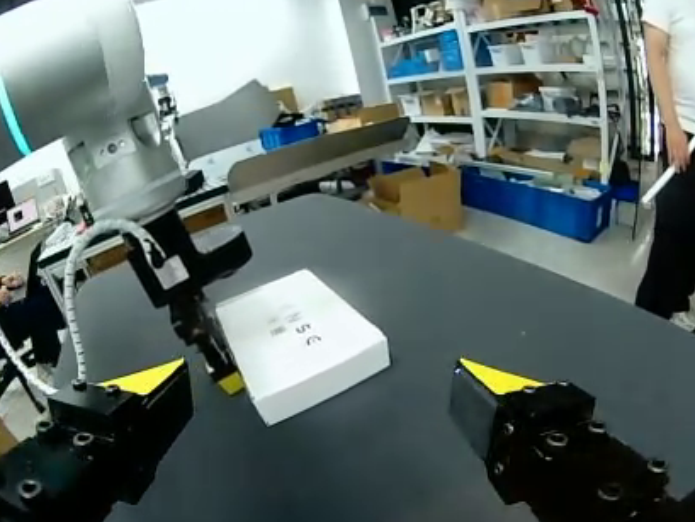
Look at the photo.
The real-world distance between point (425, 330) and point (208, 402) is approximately 0.8 feet.
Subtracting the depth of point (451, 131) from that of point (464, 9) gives -3.8 feet.
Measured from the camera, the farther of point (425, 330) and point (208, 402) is point (425, 330).
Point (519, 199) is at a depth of 7.3 feet.
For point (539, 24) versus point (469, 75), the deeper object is point (469, 75).
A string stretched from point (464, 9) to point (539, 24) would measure 2.2 feet.
